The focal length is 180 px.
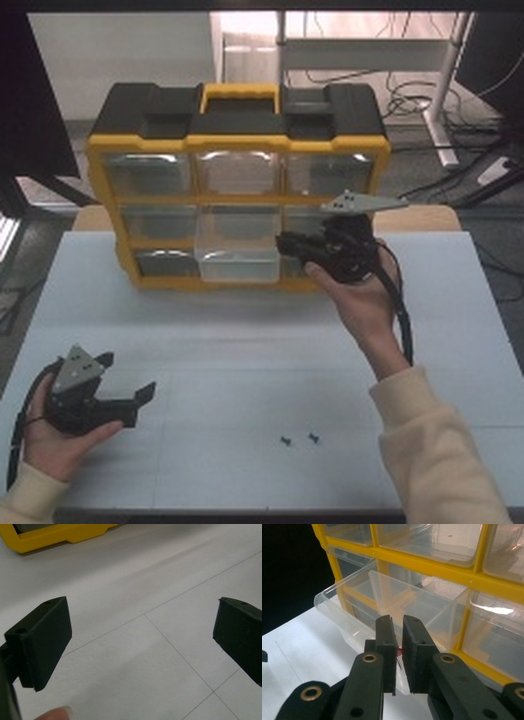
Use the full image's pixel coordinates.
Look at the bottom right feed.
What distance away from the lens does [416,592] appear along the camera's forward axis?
7.27 inches

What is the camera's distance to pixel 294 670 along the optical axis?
0.354 meters

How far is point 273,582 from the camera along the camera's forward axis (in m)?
1.004

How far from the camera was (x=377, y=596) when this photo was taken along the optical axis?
0.237 meters

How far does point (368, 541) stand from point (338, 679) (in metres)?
0.250

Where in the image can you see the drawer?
(371, 601)

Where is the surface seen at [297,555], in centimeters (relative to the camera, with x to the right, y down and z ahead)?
(-57.8, -40.5, 103.1)

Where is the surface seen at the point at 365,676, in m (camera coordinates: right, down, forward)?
(-0.010, 0.019, 0.061)

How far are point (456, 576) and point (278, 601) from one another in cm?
120.1

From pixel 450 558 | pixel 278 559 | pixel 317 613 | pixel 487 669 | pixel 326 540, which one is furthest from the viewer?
pixel 278 559

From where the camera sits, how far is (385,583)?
0.210 metres

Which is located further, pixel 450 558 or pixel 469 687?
pixel 450 558

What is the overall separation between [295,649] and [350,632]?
1.047 feet

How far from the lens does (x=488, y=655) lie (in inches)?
7.37

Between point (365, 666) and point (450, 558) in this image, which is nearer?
point (365, 666)

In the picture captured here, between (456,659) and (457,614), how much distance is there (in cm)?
10.4

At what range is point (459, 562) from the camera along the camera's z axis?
0.154 m

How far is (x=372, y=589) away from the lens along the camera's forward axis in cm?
23.4
